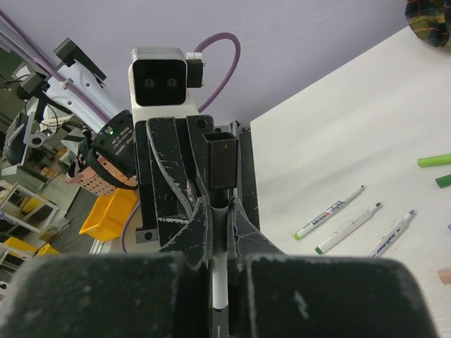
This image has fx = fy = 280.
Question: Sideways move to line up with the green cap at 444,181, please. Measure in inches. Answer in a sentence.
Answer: The left/right displacement of the green cap at 444,181 relative to the tool tip is 11.1 inches right.

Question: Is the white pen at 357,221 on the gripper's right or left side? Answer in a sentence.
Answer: Relative to my fingers, the white pen at 357,221 is on my right.

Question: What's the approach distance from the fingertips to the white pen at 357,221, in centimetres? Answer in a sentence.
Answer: The white pen at 357,221 lies ahead of the gripper tips, along the gripper axis, by 10.6 centimetres.

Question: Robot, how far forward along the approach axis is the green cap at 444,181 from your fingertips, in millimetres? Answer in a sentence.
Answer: Measured along the approach axis, the fingertips are short of the green cap at 444,181 by 125 millimetres.

